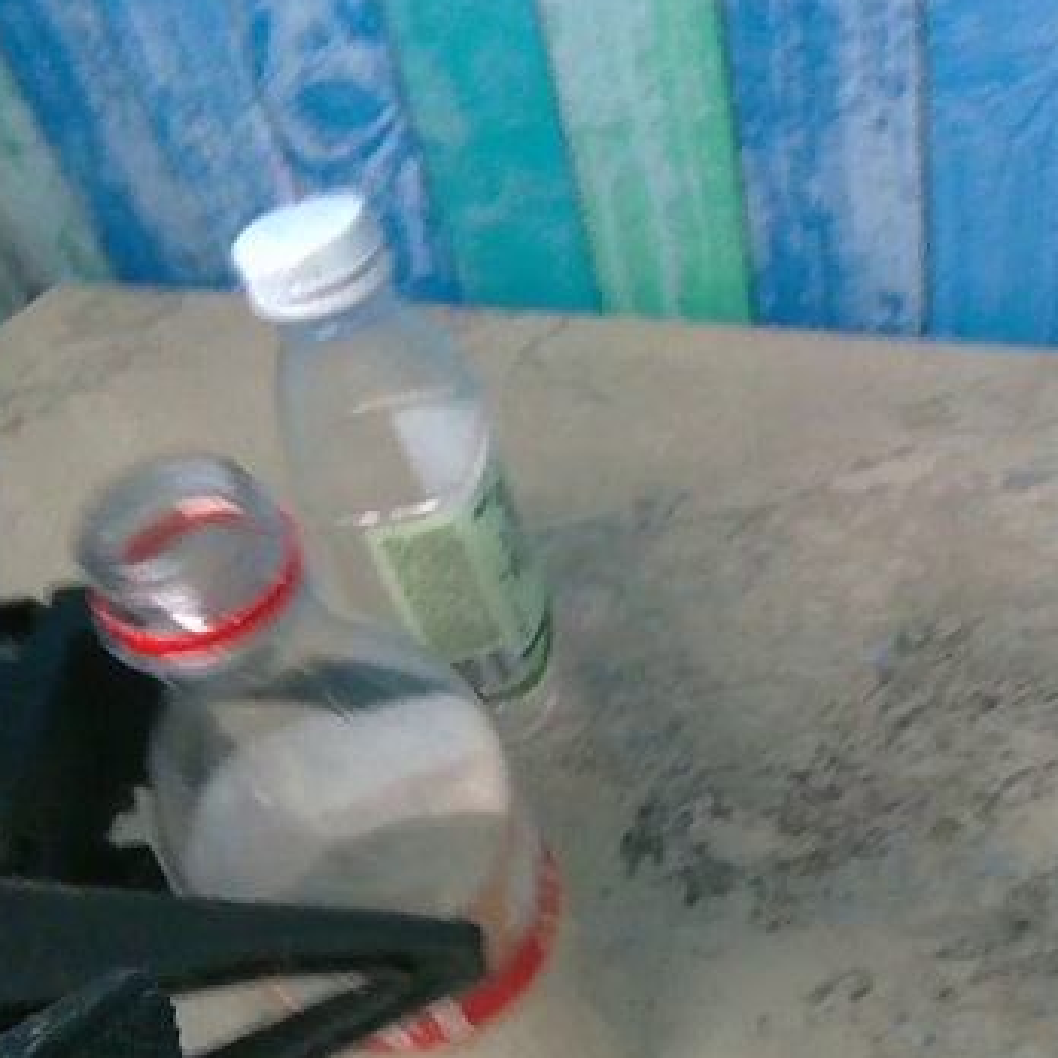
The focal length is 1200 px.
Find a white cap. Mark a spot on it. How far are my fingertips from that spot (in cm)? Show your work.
Where the fingertips would meet: pixel (712, 1031), depth ≈ 9.6 cm
White cap: pixel (311, 253), depth ≈ 31.8 cm
Ahead = object depth - fingertip depth = 31.8 - 9.6 = 22.2 cm
Right of the fingertips ≈ -10.4 cm
Down from the fingertips ≈ -13.2 cm
Total distance = √(ahead² + right² + down²) = √(22.2² + (-10.4)² + (-13.2)²) = 27.8 cm
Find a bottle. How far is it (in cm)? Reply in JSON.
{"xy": [323, 767], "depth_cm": 20.4}
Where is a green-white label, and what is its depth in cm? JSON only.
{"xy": [460, 570], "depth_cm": 38.3}
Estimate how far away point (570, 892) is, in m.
0.402
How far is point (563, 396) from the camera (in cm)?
61.7
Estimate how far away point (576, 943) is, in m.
0.388
